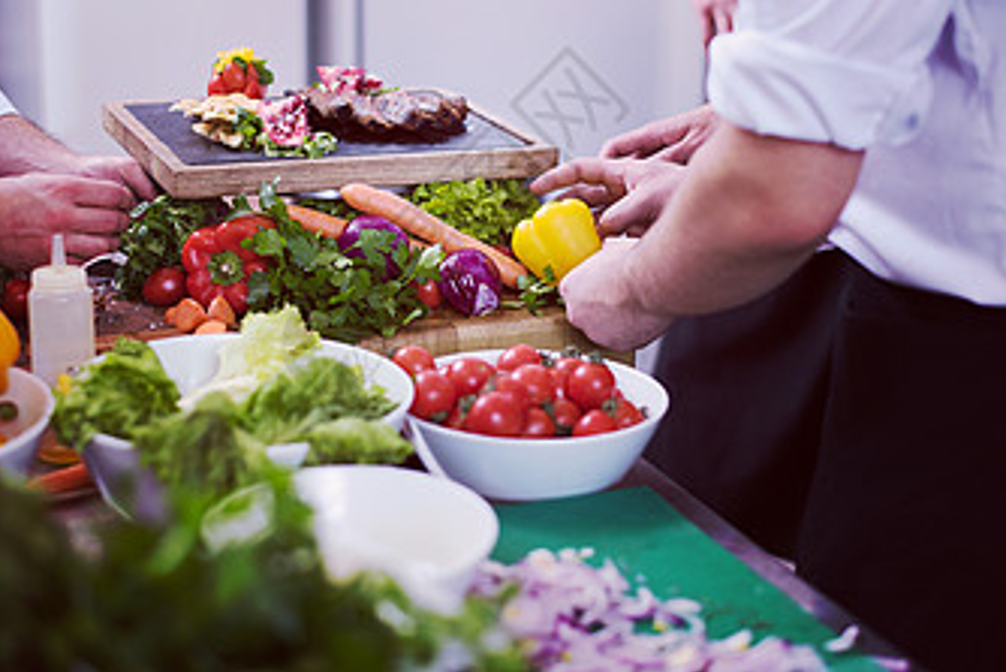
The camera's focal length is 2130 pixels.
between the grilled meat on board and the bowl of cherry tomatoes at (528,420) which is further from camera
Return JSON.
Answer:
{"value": "grilled meat on board"}
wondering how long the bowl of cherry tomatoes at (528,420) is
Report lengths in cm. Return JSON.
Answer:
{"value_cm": 18}
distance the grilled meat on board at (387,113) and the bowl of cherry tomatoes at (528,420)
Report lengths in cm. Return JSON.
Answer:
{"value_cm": 69}
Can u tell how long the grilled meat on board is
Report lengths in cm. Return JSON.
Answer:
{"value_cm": 16}
